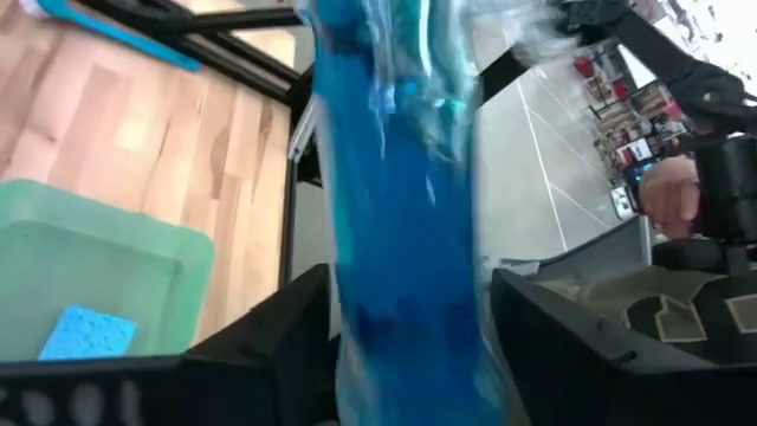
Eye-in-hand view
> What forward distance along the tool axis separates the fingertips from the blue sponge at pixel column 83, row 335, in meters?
~0.202 meters
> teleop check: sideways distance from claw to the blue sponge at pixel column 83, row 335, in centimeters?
Left by 29.4 centimeters
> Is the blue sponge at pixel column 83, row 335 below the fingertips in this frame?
Yes
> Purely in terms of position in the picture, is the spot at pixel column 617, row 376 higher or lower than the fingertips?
Lower
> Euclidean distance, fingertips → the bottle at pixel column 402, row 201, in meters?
~0.032 meters
